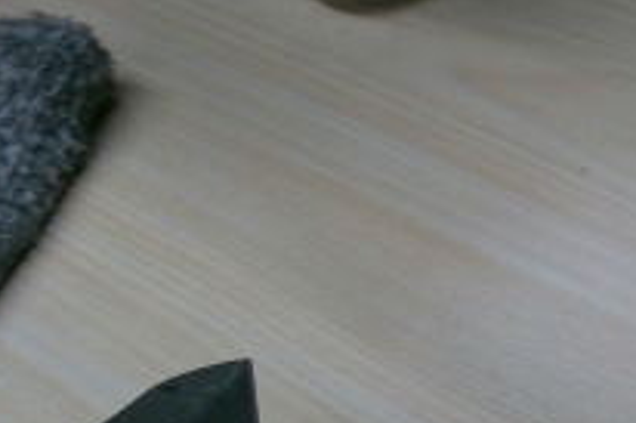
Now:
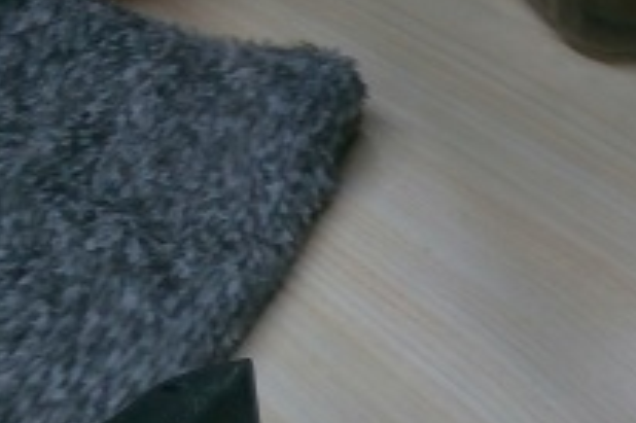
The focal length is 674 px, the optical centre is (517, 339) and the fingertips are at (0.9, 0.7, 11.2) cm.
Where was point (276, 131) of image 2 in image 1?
[8, 97]
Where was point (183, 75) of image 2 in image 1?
out of view
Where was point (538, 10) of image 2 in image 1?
out of view
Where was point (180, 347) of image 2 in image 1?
out of view
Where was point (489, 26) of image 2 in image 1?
out of view
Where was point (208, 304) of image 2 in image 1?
out of view
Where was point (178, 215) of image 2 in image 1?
out of view
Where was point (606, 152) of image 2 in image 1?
[354, 92]
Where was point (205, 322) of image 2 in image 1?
out of view
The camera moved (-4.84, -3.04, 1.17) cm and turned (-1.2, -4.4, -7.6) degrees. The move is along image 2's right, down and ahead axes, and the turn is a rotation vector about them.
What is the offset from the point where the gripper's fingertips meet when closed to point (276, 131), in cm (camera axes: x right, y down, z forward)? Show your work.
Same point in image 1: (8, 97)
Lens distortion: small
Without the rotation = (8, 97) rotated by (1.2, 4.4, 7.6) degrees = (116, 34)
Shift in x = 116 - 276 = -160 px
Pixels from centre = 116 - 517 = -401 px
Depth = (focal length · move right - pixels from centre · move ahead) / shift = (674 · (-4.84) - (-401) · 1.17) / (-160) = (-3262.16 - (-469.17)) / (-160) = -2792.99 / (-160) = 17.5 cm
Right of the camera = (x - centre x) · depth / focal length = (276 - 517) · 17.5 / 674 = -6.3 cm
Down from the camera = (y - centre y) · depth / focal length = (131 - 339) · 17.5 / 674 = -5.4 cm
Offset = (right, down, depth) - fingertips = (-6.3, -5.4, 17.5) - (0.9, 0.7, 11.2) = (-7.2, -6.1, 6.3) cm
Between the fingers? no
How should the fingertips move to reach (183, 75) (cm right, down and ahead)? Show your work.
Same point in image 1: out of view, so can't triangulate
Depth by eye ≈ 19.0 cm
Right of the camera = (x - centre x) · depth / focal length = (183 - 517) · 19.0 / 674 = -9.4 cm
Down from the camera = (y - centre y) · depth / focal length = (75 - 339) · 19.0 / 674 = -7.4 cm
Offset = (right, down, depth) - fingertips = (-9.4, -7.4, 19.0) - (0.9, 0.7, 11.2) = (-10.3, -8.1, 7.8) cm
Between the fingers? no
